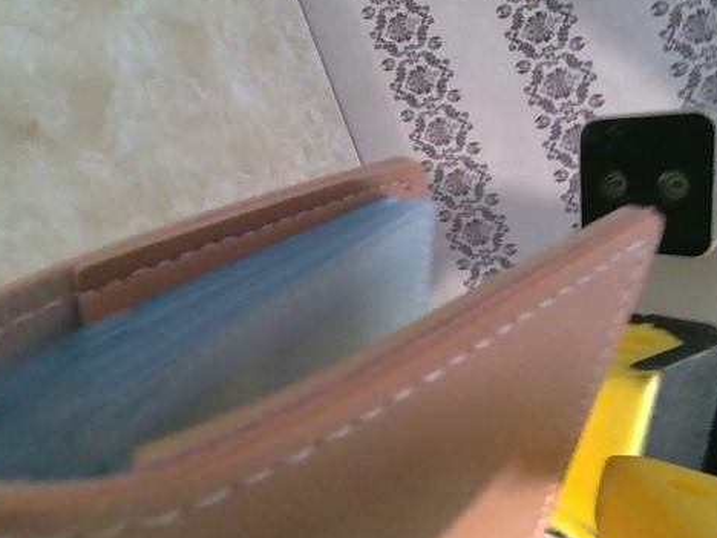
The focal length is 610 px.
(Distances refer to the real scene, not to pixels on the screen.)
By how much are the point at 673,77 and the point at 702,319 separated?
484 millimetres

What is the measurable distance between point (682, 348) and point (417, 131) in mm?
564

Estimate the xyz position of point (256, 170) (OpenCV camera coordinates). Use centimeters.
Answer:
(-7.3, -7.0, 43.0)

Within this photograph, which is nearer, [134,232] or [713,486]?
[713,486]

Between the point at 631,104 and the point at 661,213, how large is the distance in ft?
1.58

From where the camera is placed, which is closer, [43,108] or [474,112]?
[43,108]

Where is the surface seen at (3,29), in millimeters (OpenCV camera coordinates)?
(-160, -108, 269)

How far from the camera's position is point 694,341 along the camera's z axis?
142mm

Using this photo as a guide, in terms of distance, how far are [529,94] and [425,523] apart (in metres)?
0.61

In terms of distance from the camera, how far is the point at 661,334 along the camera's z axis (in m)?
0.15

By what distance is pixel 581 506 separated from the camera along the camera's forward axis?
0.385 ft

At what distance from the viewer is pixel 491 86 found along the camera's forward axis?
2.081ft

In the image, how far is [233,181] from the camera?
1.310 ft

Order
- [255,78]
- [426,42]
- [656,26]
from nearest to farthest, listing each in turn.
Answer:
[255,78], [656,26], [426,42]

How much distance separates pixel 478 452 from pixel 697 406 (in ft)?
0.29

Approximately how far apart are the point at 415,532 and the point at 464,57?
0.63 metres

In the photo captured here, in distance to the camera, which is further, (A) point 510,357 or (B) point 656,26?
(B) point 656,26

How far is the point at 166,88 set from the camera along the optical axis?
0.36 m

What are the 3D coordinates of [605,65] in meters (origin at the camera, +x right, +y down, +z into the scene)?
(0.246, -0.203, 0.592)

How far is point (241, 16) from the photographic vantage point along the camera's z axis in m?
0.48

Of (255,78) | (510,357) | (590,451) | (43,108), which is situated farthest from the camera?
(255,78)

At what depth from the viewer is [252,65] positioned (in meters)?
0.47

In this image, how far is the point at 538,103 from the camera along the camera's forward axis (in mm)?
623
